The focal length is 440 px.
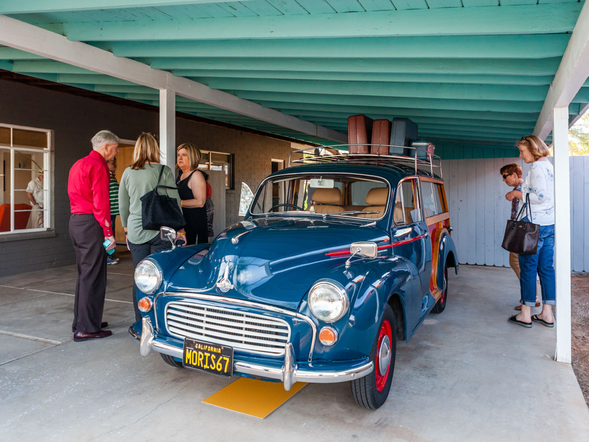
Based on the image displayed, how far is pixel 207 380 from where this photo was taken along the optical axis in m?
3.45

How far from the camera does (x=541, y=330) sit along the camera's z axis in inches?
185

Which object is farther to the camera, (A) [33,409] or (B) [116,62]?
(B) [116,62]

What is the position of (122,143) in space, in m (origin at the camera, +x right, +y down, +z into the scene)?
(-3.85, -1.73, 10.10)

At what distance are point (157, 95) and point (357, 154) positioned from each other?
4.23 metres

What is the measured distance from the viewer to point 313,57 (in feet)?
16.2

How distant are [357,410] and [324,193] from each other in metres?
2.15

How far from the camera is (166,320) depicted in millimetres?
2961

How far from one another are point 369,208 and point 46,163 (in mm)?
6801

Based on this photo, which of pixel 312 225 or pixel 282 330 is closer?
pixel 282 330

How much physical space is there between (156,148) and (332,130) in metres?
6.99

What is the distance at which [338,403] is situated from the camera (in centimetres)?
309

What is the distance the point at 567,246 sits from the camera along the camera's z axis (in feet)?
12.5

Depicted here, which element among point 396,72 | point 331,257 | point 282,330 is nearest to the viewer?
point 282,330

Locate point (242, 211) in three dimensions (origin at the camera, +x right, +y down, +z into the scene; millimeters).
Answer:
(-533, -98, 4550)

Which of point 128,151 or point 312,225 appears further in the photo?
point 128,151

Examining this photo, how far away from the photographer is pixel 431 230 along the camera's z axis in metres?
4.70

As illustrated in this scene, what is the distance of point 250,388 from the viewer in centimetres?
333

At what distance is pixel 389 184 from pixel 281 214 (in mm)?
1018

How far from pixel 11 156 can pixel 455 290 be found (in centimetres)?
765

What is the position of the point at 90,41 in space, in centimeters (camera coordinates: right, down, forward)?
(-225, -199, 499)

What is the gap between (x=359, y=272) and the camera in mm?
2770

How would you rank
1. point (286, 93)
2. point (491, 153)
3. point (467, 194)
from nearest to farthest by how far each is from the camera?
point (286, 93)
point (467, 194)
point (491, 153)
